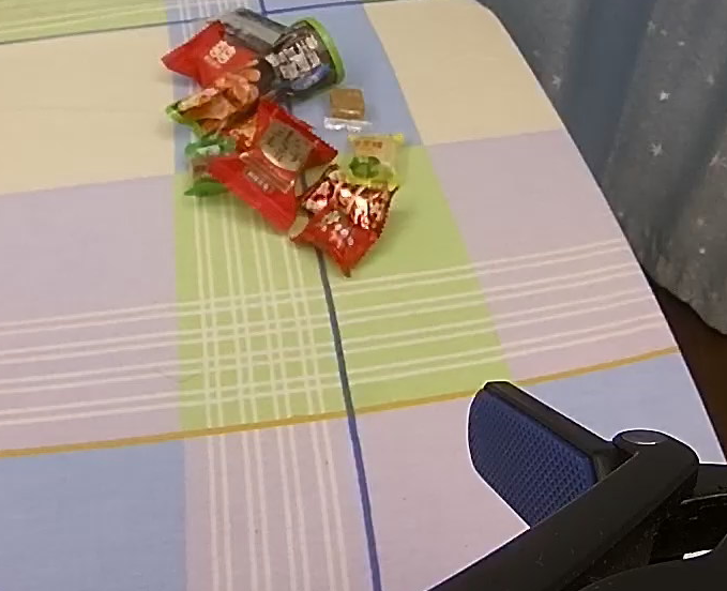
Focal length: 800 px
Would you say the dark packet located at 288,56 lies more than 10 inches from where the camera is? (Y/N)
Y
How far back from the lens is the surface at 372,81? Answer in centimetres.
It's 52.4 centimetres away.
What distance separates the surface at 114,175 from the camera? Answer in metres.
Maybe 0.446 metres.
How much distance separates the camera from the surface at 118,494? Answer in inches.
12.5 inches from the camera.
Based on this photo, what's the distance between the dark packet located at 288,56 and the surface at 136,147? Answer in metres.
I'd say 0.112 metres.
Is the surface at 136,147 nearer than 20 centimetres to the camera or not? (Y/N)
N
